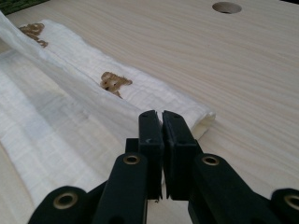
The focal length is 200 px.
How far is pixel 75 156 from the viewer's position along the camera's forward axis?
172mm

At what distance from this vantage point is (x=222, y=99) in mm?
215

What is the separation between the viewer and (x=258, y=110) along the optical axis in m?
0.205

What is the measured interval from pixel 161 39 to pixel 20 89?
0.194 meters

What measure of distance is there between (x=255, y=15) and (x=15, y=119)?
37.9 cm

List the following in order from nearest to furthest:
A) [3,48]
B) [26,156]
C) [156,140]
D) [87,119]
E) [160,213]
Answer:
[156,140] → [160,213] → [26,156] → [87,119] → [3,48]

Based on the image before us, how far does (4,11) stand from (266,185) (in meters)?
0.468

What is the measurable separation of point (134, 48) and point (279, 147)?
20.3cm

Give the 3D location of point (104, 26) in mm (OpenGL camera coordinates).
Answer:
(-71, 137, -321)

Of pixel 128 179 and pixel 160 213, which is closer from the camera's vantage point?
pixel 128 179

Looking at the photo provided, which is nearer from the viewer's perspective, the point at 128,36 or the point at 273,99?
the point at 273,99

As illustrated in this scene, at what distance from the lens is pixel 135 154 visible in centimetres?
7.3

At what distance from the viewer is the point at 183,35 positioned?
0.982ft

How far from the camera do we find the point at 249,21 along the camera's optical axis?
0.325 meters

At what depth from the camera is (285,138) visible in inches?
7.24

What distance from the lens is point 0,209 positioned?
0.143 metres

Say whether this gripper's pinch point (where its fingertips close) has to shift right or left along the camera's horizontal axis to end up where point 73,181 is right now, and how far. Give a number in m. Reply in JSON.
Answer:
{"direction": "left", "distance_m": 0.063}

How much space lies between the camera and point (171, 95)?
0.202 metres

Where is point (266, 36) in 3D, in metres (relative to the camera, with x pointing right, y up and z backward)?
(0.166, 0.107, -0.295)

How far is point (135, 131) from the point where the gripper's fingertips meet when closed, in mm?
31

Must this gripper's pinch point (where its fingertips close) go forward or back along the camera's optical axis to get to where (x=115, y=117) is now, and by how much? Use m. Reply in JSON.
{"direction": "forward", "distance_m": 0.041}

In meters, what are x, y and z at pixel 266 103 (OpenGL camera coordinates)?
(0.118, 0.009, -0.211)

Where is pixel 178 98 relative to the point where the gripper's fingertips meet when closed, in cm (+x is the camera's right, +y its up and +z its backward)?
(2.4, 2.0, -8.6)

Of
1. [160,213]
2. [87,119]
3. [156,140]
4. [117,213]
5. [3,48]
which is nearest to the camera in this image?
[117,213]

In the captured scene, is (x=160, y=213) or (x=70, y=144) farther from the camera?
(x=70, y=144)

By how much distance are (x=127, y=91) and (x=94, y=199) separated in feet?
0.530
